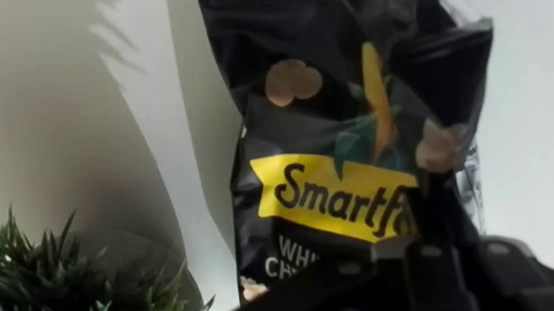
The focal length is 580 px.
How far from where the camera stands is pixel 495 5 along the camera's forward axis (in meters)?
0.215

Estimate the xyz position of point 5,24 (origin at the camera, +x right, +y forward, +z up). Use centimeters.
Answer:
(-11.3, 25.6, 5.5)

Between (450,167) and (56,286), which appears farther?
(56,286)

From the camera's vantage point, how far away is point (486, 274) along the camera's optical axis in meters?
0.115

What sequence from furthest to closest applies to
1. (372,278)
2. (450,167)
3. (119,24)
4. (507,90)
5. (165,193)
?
1. (165,193)
2. (119,24)
3. (507,90)
4. (450,167)
5. (372,278)

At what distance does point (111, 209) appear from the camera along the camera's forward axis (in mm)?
279

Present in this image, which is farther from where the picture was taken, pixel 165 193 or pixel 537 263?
pixel 165 193

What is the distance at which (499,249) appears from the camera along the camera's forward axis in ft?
0.404

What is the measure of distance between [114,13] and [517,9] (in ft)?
0.525

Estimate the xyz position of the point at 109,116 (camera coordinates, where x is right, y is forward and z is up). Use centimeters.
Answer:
(-7.3, 26.2, 1.7)

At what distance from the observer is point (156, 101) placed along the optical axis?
25.5cm

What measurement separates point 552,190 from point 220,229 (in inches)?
5.78

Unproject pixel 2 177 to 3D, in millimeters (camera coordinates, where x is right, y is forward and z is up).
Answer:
(-127, 283, -10)

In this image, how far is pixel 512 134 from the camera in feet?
0.755

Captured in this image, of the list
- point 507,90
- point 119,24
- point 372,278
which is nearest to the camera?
point 372,278

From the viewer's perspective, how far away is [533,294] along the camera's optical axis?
99 millimetres

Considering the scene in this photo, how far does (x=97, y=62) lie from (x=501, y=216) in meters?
0.185

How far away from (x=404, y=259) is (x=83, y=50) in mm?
183

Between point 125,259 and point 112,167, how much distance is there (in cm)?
5.0

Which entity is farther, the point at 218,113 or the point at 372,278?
the point at 218,113

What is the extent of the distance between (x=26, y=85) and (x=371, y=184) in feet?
0.582

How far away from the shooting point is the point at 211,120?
9.98 inches

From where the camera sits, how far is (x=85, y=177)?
10.83 inches
